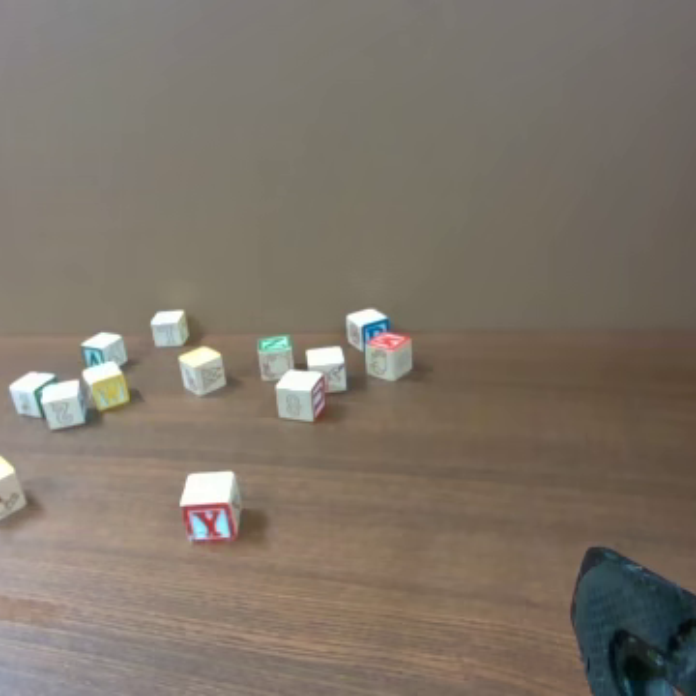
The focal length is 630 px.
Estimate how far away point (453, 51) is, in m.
0.510
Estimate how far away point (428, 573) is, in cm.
34.1
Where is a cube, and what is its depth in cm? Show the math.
Pixel: (211, 509)
Endpoints: (208, 472), (213, 539)
Span in the image = √((213 − 208)² + (539 − 472)²) = 67 px
True span ≈ 4.1 cm
Depth = focal length × true span / span in the image = 630 × 4.1 / 67 = 38.6 cm
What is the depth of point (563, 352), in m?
0.548
